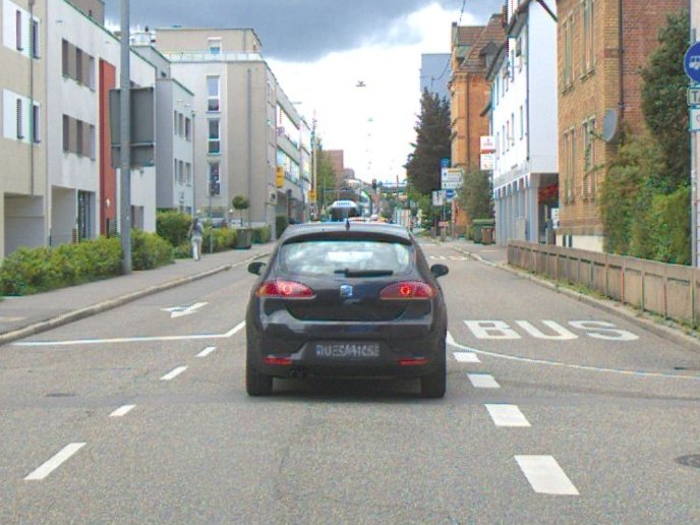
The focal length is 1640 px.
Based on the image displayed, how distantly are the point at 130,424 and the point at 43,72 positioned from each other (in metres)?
48.5

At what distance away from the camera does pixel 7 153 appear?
53.6m

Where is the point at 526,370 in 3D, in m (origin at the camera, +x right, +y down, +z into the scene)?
(1.84, 1.07, 17.06)

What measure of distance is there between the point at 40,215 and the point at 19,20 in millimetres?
7441

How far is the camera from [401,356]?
13.1 m

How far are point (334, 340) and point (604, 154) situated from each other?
1220 inches

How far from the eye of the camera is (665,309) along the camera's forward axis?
24.6 m

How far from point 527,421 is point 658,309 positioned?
13.0m

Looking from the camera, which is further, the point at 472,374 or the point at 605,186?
the point at 605,186

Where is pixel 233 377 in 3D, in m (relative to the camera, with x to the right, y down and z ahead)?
(-1.11, 1.06, 15.90)

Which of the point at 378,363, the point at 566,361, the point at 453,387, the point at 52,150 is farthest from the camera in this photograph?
the point at 52,150

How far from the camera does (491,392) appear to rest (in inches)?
579

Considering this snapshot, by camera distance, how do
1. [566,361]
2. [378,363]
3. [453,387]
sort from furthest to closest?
[566,361], [453,387], [378,363]

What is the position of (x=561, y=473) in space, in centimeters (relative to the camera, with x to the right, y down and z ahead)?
(128, 122, 995)

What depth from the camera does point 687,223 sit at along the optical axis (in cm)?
3122

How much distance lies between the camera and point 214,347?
2079cm

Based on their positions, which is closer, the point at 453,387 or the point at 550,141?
the point at 453,387

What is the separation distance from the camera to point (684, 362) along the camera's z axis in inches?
740

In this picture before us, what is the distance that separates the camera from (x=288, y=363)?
1320cm

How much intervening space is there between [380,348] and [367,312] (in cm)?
30

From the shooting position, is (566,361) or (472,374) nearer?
(472,374)

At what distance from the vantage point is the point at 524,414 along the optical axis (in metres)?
12.9

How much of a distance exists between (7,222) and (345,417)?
4914cm
